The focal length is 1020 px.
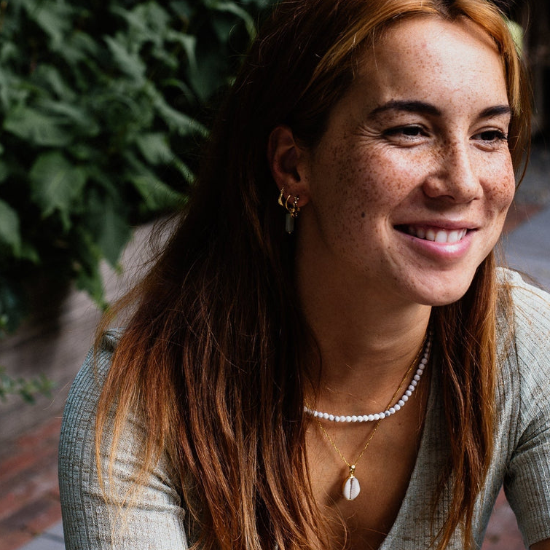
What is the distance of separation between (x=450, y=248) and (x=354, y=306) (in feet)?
0.72

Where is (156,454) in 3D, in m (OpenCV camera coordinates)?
(-0.18, 0.28, 1.58)

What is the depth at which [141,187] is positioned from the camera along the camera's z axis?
351cm

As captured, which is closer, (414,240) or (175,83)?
(414,240)

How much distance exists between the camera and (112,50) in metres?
3.45

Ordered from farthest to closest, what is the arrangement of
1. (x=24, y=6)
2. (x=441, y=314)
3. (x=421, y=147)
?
1. (x=24, y=6)
2. (x=441, y=314)
3. (x=421, y=147)

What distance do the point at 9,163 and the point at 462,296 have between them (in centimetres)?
200

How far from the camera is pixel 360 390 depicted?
1.79 m

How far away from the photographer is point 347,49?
151 centimetres

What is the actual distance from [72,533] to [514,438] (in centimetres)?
75

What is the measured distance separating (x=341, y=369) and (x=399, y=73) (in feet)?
1.75

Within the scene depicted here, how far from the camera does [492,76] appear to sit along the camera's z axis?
60.9 inches

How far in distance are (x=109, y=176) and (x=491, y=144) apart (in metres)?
2.11

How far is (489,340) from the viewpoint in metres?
1.74

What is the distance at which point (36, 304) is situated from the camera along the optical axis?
3.65 meters

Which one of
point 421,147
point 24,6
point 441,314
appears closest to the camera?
point 421,147

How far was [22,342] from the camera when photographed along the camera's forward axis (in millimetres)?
3599

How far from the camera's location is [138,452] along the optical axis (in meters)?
1.57

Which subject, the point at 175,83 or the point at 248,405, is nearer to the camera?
the point at 248,405

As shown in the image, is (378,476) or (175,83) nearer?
(378,476)

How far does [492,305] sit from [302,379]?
349 mm

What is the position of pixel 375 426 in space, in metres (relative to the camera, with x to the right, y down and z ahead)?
(0.18, 0.27, 1.80)

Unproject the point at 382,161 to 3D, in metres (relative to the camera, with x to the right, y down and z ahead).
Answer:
(0.16, -0.17, 1.51)
